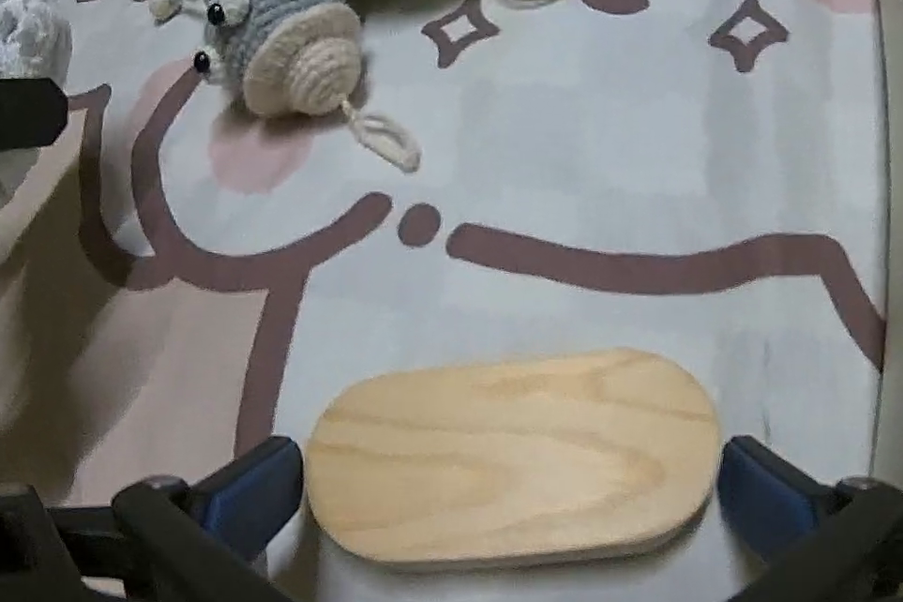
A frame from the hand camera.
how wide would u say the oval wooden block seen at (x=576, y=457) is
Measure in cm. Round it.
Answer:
4 cm
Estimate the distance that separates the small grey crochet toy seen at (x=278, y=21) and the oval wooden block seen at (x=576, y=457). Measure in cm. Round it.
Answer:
16 cm
